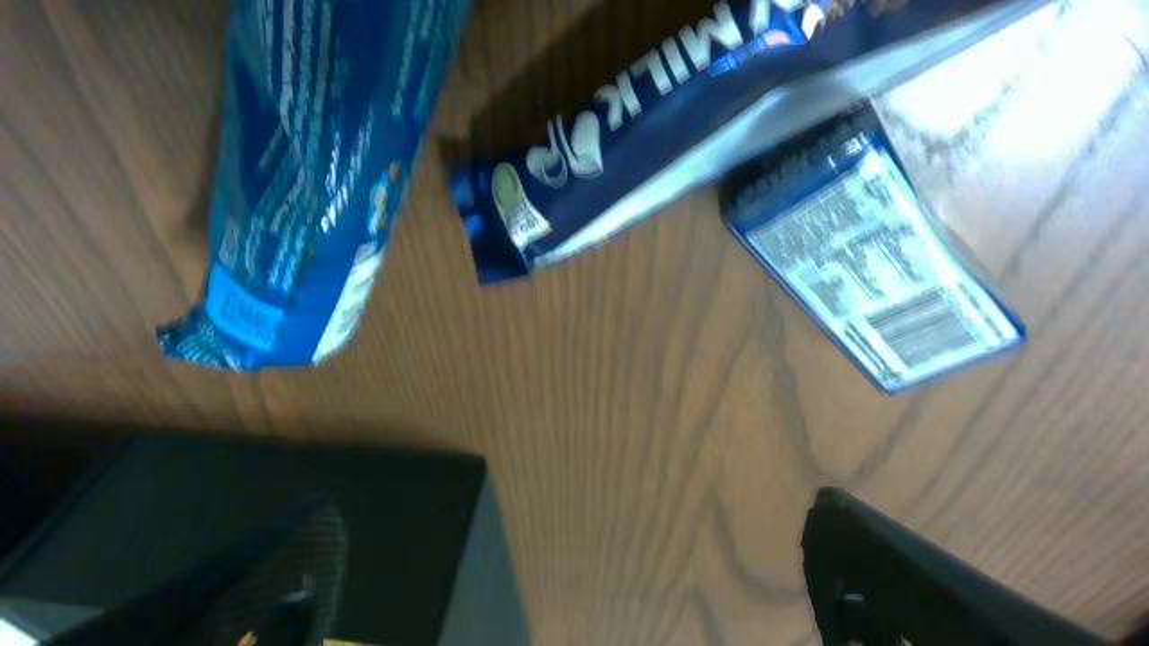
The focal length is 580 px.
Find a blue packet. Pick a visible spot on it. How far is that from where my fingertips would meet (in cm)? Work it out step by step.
Where the fingertips would meet: pixel (568, 534), depth: about 9.5 cm
Blue packet: pixel (336, 61), depth: about 11.0 cm
Forward = object depth - fingertip depth = 11.0 - 9.5 = 1.5 cm
Right of the fingertips: about -4.4 cm
Down from the fingertips: about -8.4 cm
Total distance = sqrt(forward^2 + right^2 + down^2) = sqrt(1.5^2 + (-4.4)^2 + (-8.4)^2) = 9.6 cm
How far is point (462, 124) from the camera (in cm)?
15.3
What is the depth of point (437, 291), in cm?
19.3
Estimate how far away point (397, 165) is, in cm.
13.0
